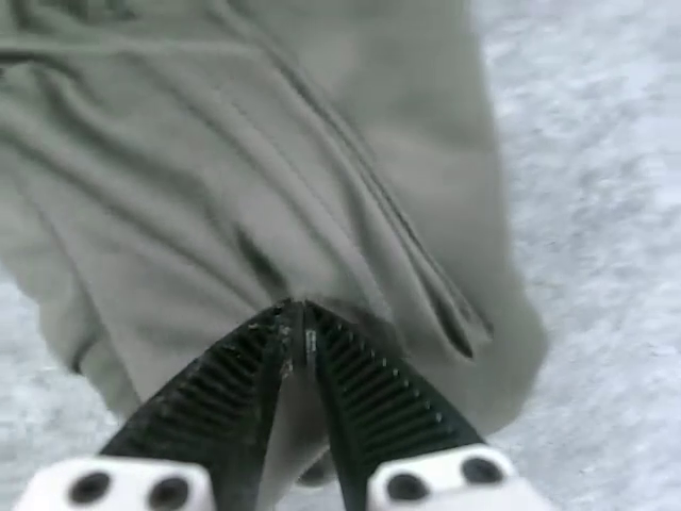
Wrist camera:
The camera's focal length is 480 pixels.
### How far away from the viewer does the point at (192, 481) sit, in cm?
Measured from the camera, the point at (192, 481) is 7.1 cm away.

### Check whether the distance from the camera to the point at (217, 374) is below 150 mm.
yes

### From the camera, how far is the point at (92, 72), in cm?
Along the camera's viewing axis, the point at (92, 72) is 10.7 cm out.

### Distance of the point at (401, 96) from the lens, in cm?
The z-distance from the camera to the point at (401, 96) is 11.4 cm.

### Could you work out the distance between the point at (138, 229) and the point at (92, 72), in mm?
The distance separating the point at (138, 229) and the point at (92, 72) is roughly 37 mm.

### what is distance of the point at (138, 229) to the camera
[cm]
The point at (138, 229) appears at a camera distance of 12.2 cm.

